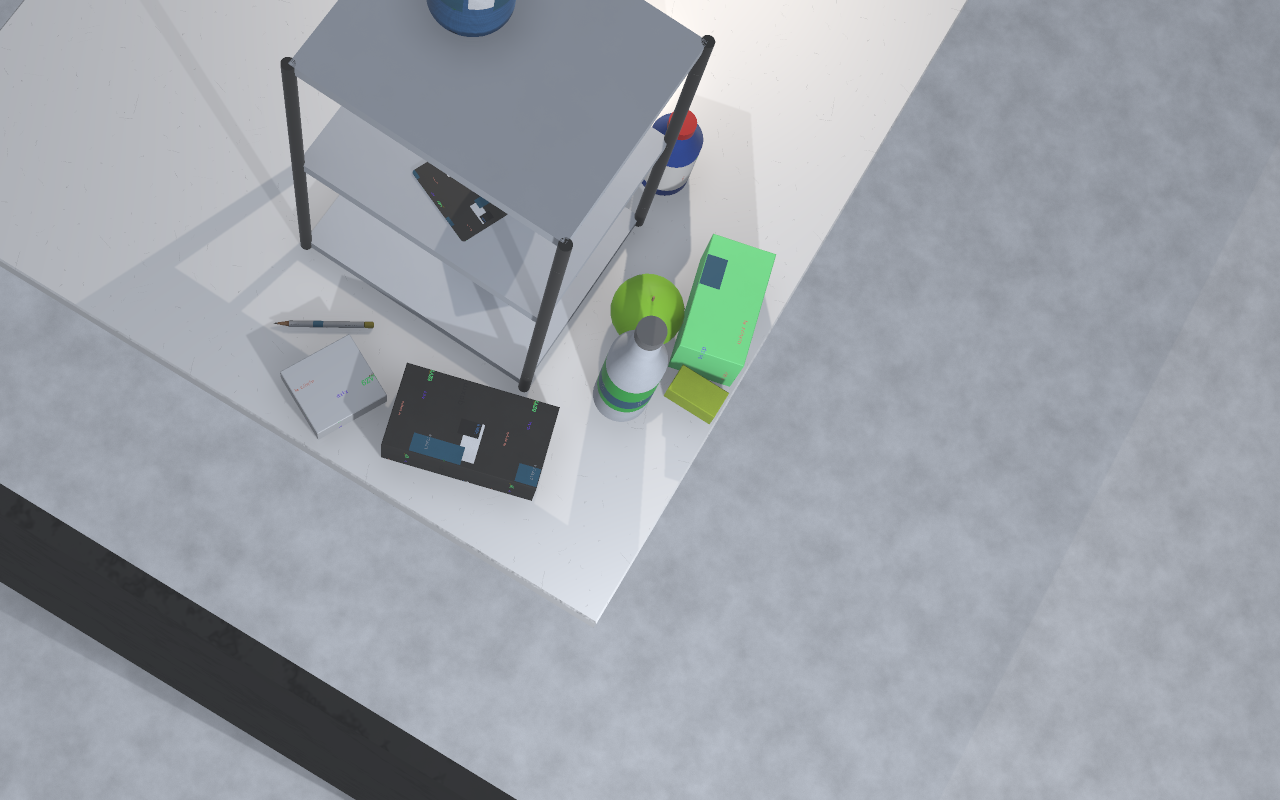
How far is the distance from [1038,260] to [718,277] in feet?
3.717

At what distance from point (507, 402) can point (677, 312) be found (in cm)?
20.5

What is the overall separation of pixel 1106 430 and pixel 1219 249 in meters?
0.375

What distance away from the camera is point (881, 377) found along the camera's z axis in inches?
111.13

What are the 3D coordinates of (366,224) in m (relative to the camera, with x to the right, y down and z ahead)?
(-0.292, -0.187, 1.956)

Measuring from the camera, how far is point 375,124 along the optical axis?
5.049 feet

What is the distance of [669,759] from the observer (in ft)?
8.614

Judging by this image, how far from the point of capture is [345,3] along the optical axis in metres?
1.555

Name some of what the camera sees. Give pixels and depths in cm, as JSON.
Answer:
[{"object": "pen", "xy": [327, 324], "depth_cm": 193.0}, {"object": "block", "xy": [696, 394], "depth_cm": 194.0}]

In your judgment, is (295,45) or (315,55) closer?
(315,55)

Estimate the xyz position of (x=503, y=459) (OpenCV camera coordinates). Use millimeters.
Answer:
(-139, 60, 1865)

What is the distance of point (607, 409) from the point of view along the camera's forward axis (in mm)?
1926

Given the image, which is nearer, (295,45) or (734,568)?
(295,45)

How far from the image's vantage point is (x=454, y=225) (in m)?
1.742

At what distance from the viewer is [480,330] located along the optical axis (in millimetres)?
1943

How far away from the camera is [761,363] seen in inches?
110.30

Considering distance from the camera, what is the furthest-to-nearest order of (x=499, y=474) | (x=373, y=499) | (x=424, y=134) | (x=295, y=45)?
(x=373, y=499)
(x=295, y=45)
(x=499, y=474)
(x=424, y=134)

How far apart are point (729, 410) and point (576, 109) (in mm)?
1258
